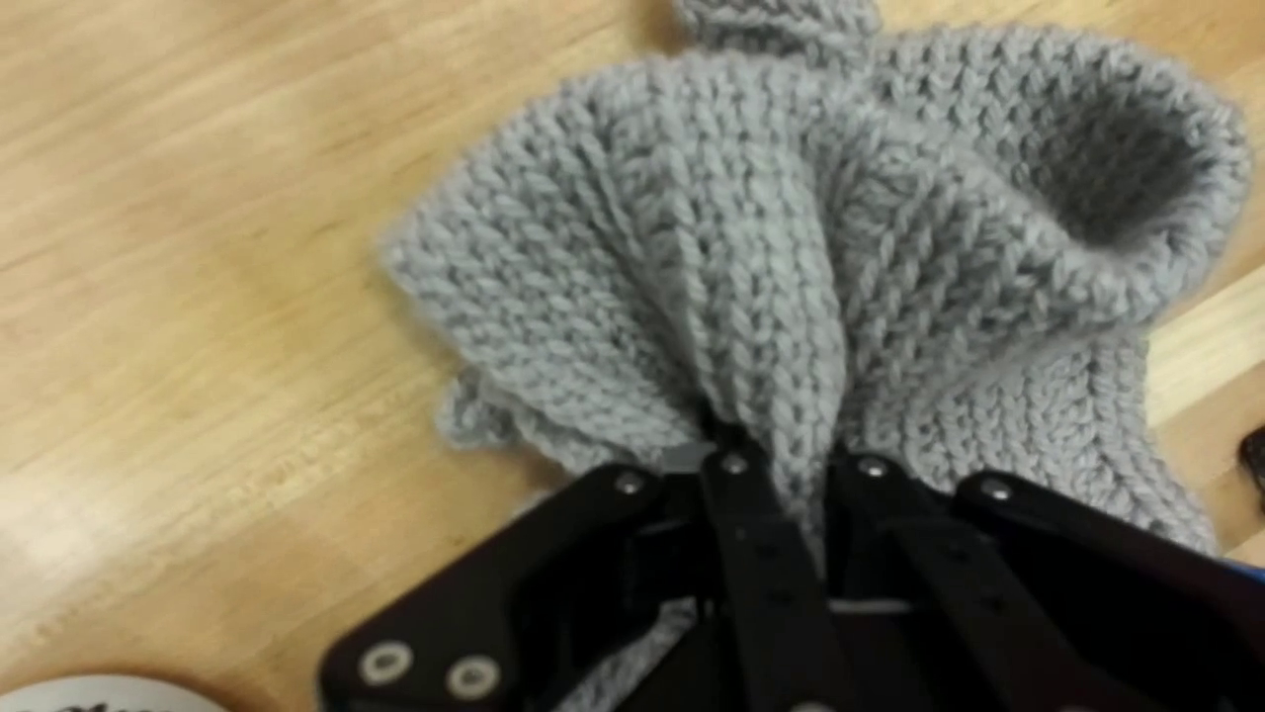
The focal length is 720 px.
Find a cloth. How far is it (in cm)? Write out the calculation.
Location: (731, 219)
Edges: (388, 238), (1165, 308)
Span in pixels = √((1165 - 388)² + (308 - 238)²) = 780 px
Physical span ≈ 14.7 cm
Distance from the camera = focal length · physical span / span in pixels = 720 · 14.7 / 780 = 13.6 cm
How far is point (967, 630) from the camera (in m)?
0.08
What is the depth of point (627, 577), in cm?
11.7
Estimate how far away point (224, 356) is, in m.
0.15
